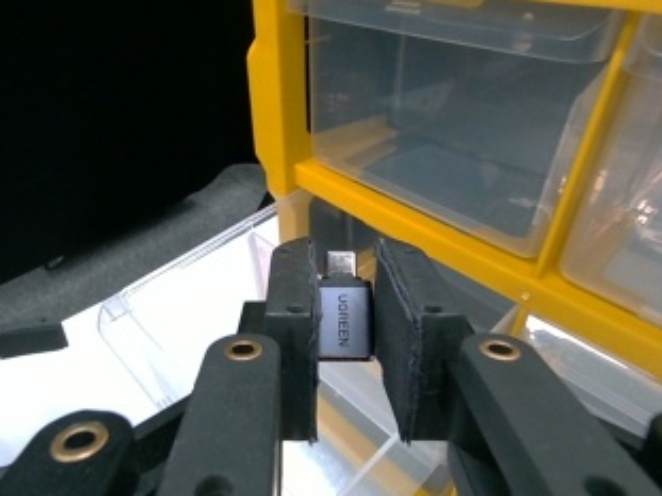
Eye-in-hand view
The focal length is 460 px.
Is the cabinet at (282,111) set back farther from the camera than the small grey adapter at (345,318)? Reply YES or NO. YES
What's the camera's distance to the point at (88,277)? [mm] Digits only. 1204
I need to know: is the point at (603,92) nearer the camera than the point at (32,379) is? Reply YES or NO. YES
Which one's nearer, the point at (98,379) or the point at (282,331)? point at (282,331)
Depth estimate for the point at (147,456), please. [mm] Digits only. 63
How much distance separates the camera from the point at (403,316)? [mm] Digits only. 80
